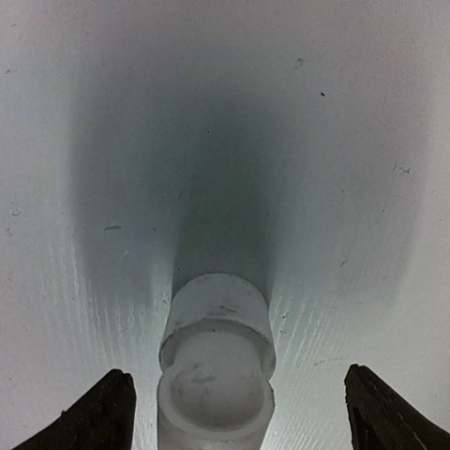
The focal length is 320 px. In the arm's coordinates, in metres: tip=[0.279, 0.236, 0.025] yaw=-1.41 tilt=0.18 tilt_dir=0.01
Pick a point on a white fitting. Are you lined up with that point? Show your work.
White fitting: at (217, 353)
Spot straight below the gripper: (245, 387)
Error right in the picture ≈ -0.007 m
Error up in the picture ≈ 0.018 m
Picture right, in the arm's axes = (cos(yaw), sin(yaw)) = (cos(-1.41), sin(-1.41)) = (0.160, -0.987)
Picture up, in the arm's axes = (-sin(yaw), cos(yaw)) = (0.987, 0.160)
Move = error right × picture right + error up × picture up = -0.007 × (0.160, -0.987) + 0.018 × (0.987, 0.160) = (0.017, 0.010) m
Goal = tip + move = (0.279, 0.236) + (0.017, 0.010) = (0.296, 0.246) m
Length of the move = √(0.017² + 0.010²) = 0.01972 m
Lined up (within 0.02 m)? 0.01972 < 0.02, so yes
